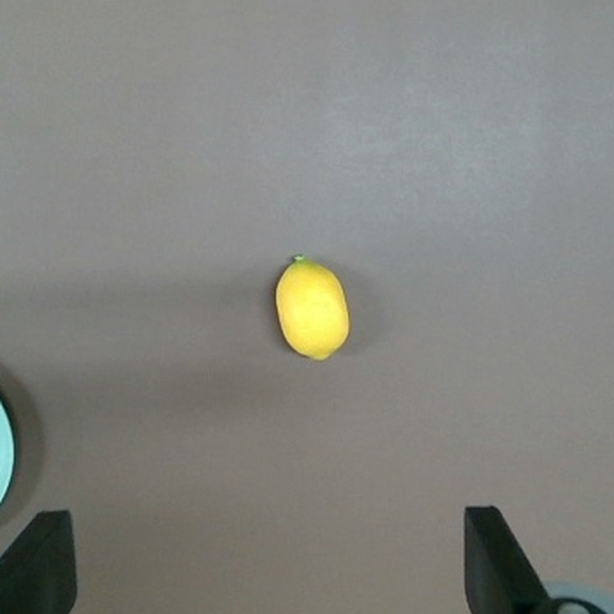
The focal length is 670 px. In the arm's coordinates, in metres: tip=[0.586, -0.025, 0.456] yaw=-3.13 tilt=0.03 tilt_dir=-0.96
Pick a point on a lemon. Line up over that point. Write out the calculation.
Lemon: at (313, 307)
Spot straight below the gripper: (306, 303)
Gap right in the image: about 0.005 m
Gap up in the image: about -0.003 m
Image right, in the arm's axes = (cos(yaw), sin(yaw)) = (cos(-3.13), sin(-3.13)) = (-1.000, -0.012)
Image up, in the arm's axes = (-sin(yaw), cos(yaw)) = (0.012, -1.000)
Move = gap right * image right + gap up * image up = 0.005 * (-1.000, -0.012) + (-0.003) * (0.012, -1.000) = (-0.005, 0.003) m
Target = tip + move = (0.586, -0.025) + (-0.005, 0.003) = (0.581, -0.022) m
Distance to move = sqrt((-0.005)^2 + 0.003^2) = 0.006 m
Lined up before the move (within 0.02 m)? 0.006 < 0.02, so yes
